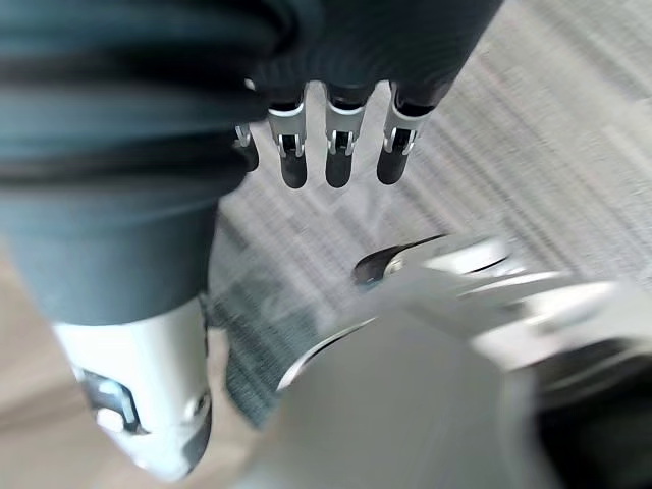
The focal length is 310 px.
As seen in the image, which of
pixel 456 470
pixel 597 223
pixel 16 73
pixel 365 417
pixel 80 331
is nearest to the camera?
pixel 16 73

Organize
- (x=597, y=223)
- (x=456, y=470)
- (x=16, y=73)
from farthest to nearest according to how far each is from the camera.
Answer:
(x=597, y=223)
(x=456, y=470)
(x=16, y=73)

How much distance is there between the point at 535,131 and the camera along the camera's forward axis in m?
0.546

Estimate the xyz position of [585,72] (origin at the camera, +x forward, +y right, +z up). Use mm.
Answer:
(546, 485, 332)

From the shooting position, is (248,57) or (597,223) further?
(597,223)

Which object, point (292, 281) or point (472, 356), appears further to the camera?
point (292, 281)

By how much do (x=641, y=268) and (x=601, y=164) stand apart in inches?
7.41

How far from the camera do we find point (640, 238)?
0.511 metres

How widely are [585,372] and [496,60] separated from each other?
2.158ft

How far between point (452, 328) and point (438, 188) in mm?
468

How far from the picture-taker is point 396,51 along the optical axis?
6.1cm

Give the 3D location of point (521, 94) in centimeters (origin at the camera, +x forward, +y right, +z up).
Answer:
(55.7, 37.0, 29.5)

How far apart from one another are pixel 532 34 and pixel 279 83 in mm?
754

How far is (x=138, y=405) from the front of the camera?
73mm

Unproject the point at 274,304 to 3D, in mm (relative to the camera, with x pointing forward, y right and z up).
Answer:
(570, -80, -89)

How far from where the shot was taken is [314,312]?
559 millimetres

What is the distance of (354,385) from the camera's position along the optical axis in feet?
0.439

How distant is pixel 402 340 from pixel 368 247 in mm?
423

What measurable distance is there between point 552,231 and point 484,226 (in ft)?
0.362

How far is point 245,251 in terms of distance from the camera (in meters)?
0.593

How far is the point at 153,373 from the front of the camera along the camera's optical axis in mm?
70

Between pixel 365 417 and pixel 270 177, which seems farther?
pixel 270 177

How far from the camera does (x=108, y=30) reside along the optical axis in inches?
1.48
